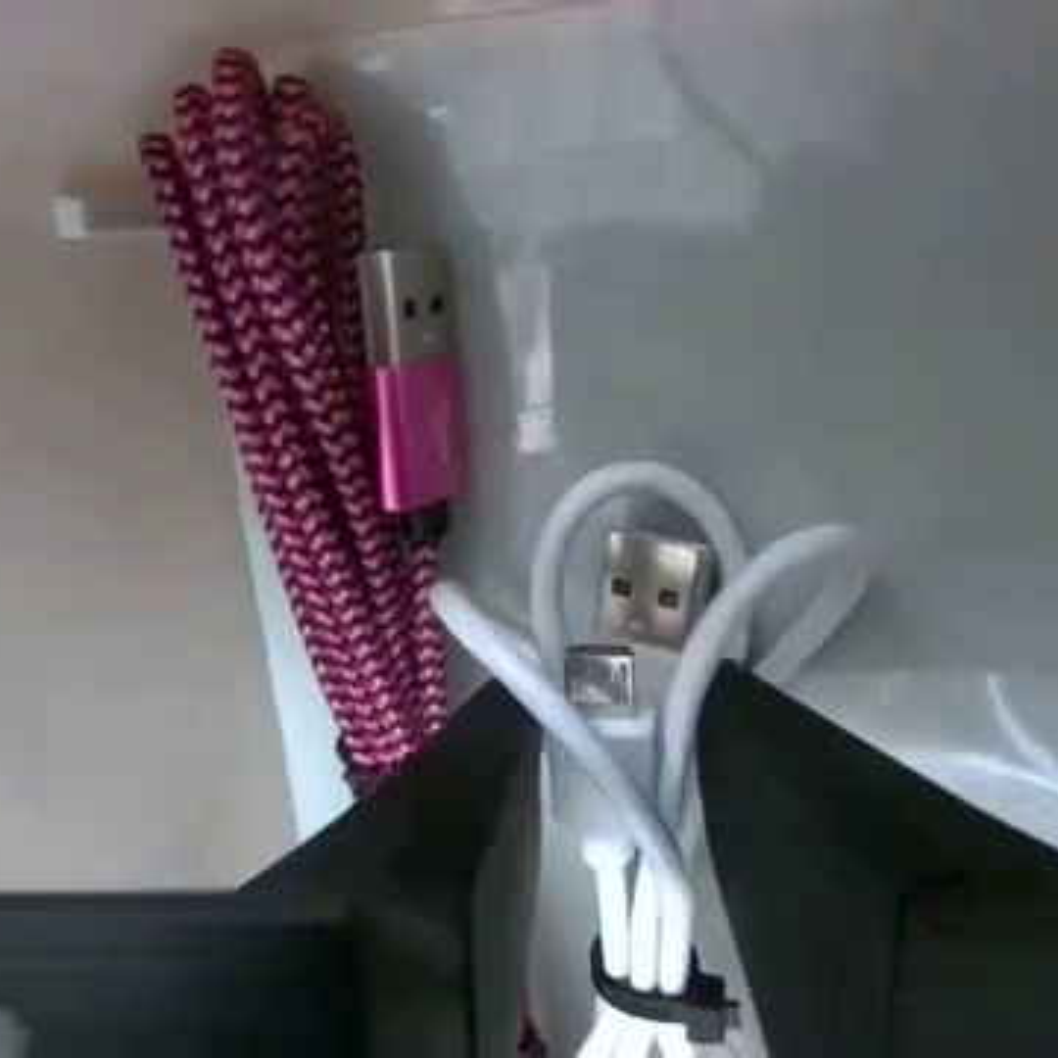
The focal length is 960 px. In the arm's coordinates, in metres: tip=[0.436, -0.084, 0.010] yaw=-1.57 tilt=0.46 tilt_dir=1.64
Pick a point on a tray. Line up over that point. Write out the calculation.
Tray: pixel (988, 354)
Spot straight below the gripper: (636, 676)
Offset right in the image ≈ 0.032 m
Offset up in the image ≈ 0.041 m
Image right, in the arm's axes = (cos(yaw), sin(yaw)) = (cos(-1.57), sin(-1.57)) = (0.001, -1.000)
Image up, in the arm's axes = (-sin(yaw), cos(yaw)) = (1.000, 0.001)
Move = offset right × image right + offset up × image up = 0.032 × (0.001, -1.000) + 0.041 × (1.000, 0.001) = (0.041, -0.032) m
Goal = tip + move = (0.436, -0.084) + (0.041, -0.032) = (0.477, -0.116) m
Distance to move = √(0.041² + (-0.032)²) = 0.052 m
Lined up before moving (within 0.02 m)? 0.052 ≥ 0.02, so no
